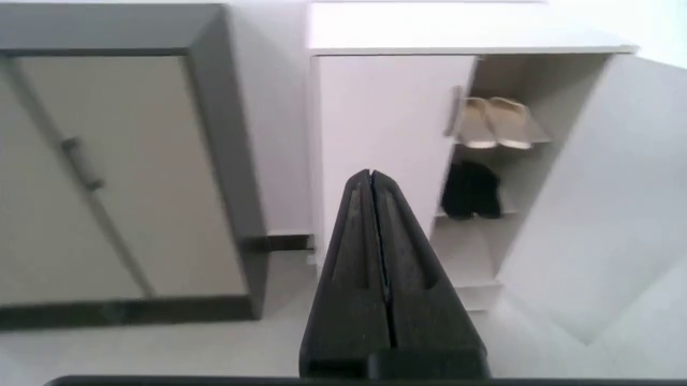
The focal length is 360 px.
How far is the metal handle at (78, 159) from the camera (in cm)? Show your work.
Real size ≈ 9.3 cm
Endpoints: (67, 138), (95, 189)
Size in pixels = √((95 − 67)² + (189 − 138)²) = 58 px
Depth = focal length × real size ÷ size in pixels = 360 × 9.3 ÷ 58 = 57.7 cm
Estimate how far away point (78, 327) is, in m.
0.898
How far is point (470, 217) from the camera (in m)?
0.757
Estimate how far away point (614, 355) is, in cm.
87.0
